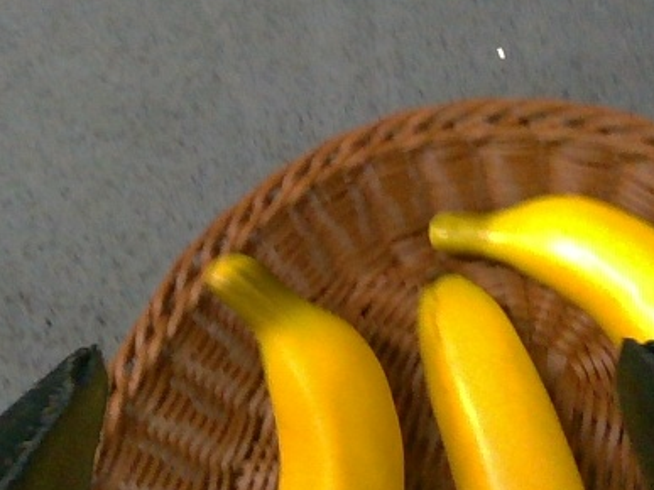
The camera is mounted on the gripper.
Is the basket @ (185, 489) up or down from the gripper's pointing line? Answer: down
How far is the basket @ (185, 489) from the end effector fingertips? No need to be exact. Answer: 7 in
